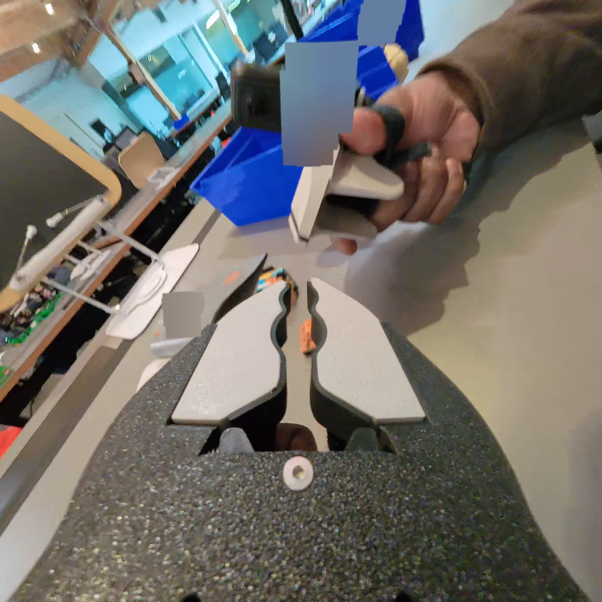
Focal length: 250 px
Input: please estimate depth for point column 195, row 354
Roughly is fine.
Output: 8 centimetres.
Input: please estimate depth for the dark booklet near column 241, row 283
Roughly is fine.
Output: 32 centimetres.
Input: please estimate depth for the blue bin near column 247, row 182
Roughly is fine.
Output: 37 centimetres.
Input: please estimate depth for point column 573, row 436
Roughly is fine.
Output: 13 centimetres.
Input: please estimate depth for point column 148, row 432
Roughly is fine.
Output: 6 centimetres.
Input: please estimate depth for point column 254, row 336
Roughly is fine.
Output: 9 centimetres.
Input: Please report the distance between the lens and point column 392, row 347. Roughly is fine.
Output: 8 centimetres.
